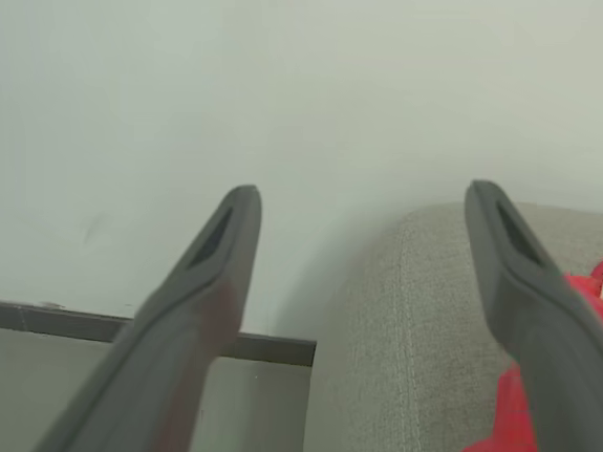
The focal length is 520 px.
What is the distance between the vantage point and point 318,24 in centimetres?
35.8

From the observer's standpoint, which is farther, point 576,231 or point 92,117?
point 92,117

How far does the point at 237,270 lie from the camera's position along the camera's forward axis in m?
0.091

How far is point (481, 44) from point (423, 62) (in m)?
0.043

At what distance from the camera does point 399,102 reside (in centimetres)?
39.1

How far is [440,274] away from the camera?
1.053ft

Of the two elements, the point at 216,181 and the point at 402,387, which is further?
the point at 216,181

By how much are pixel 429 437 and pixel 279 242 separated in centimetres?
28.0

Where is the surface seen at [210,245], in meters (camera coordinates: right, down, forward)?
(-0.016, 0.003, 0.093)

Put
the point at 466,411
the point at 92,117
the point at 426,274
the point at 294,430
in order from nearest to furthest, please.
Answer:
the point at 466,411 → the point at 426,274 → the point at 92,117 → the point at 294,430

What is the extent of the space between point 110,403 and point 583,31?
1.257 feet

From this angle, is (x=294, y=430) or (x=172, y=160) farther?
(x=294, y=430)

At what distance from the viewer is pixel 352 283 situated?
0.390m

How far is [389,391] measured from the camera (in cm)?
28.2

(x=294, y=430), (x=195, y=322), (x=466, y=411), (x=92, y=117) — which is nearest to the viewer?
(x=195, y=322)

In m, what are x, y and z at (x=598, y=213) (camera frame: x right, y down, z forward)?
(0.260, -0.011, 0.438)

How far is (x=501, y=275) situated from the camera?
3.29 inches

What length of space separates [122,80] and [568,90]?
13.48 inches

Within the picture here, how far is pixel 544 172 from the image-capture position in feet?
1.374

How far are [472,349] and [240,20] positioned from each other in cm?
26.5

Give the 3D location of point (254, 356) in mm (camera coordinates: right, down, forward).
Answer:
(-54, 151, 628)

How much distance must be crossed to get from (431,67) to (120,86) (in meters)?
0.242

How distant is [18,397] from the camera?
58.0 centimetres
